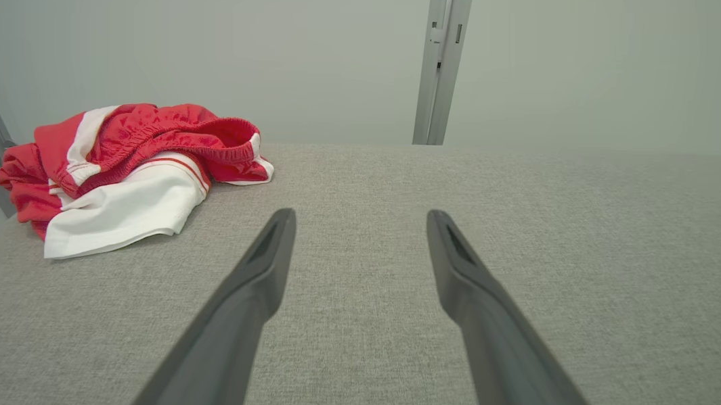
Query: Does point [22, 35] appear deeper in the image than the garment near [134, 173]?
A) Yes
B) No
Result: A
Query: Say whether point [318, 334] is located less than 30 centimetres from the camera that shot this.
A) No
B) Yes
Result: B
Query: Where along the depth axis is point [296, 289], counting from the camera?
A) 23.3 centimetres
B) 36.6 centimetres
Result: A
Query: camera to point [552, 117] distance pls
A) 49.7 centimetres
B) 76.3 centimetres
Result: B
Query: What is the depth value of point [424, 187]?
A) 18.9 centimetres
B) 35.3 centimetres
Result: B
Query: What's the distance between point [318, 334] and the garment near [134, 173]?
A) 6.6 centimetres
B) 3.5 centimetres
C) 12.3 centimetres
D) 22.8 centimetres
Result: D
